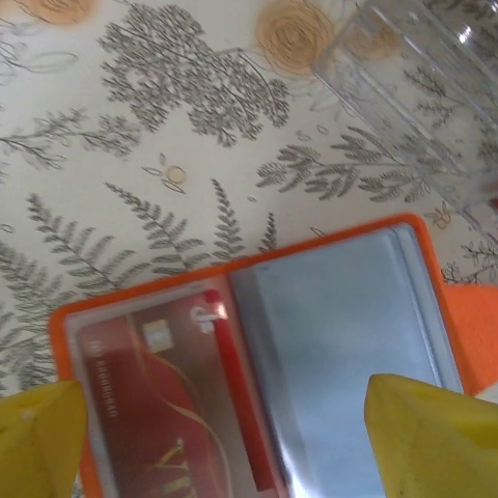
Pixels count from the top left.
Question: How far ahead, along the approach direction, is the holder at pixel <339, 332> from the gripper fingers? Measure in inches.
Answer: 2.1 inches

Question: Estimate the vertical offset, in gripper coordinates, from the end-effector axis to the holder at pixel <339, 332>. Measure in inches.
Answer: down 0.9 inches

